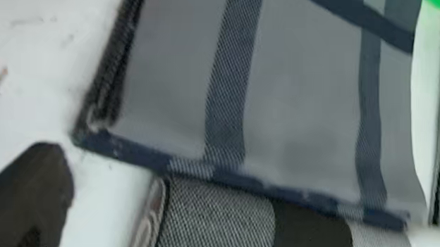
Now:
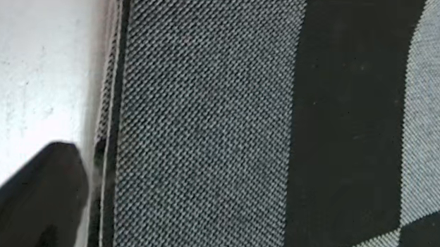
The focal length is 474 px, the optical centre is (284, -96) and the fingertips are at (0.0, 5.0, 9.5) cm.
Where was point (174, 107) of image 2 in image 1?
out of view
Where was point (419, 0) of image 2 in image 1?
out of view
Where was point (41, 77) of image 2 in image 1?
out of view
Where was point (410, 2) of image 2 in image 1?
out of view
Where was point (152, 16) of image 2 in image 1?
[174, 238]
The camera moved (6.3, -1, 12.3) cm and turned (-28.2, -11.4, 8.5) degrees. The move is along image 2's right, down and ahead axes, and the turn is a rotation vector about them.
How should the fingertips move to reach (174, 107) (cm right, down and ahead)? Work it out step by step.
In image 1: out of view, so can't triangulate
Estimated depth ≈ 18.9 cm
Right of the camera ≈ -4.4 cm
Down from the camera ≈ 7.6 cm
Offset = (right, down, depth) - fingertips = (-4.4, 7.6, 18.9) - (0.0, 5.0, 9.5) = (-4.4, 2.6, 9.4) cm
Between the fingers? no
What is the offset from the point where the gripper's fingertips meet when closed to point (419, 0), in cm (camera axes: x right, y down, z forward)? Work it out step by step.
In image 1: out of view, so can't triangulate
Estimated depth ≈ 25.0 cm
Right of the camera ≈ 7.1 cm
Down from the camera ≈ 4.7 cm
Offset = (right, down, depth) - fingertips = (7.1, 4.7, 25.0) - (0.0, 5.0, 9.5) = (7.1, -0.3, 15.5) cm
Between the fingers? no
